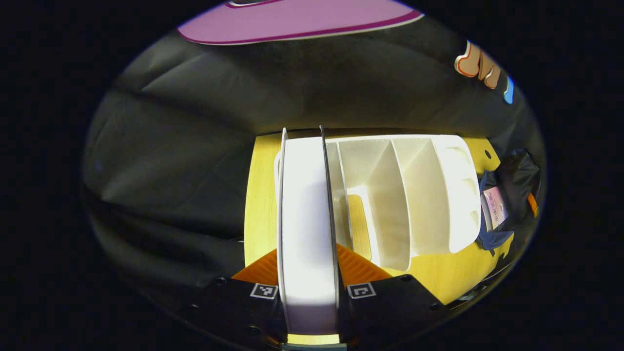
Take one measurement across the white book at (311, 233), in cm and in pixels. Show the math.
Physical span ≈ 3.6 cm
Opposite edges: (277, 234), (332, 233)
Span in the image = √((332 - 277)² + (234 - 233)²) = 55 px
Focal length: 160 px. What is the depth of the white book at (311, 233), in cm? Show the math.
Depth = focal length · physical span / span in the image = 160 · 3.6 / 55 = 10.5 cm
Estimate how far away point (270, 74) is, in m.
0.15
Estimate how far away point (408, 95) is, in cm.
19.0
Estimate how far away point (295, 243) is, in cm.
9.4
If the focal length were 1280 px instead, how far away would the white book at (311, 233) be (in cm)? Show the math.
Depth = focal length · physical span / span in the image = 1280 · 3.6 / 55 = 83.8 cm
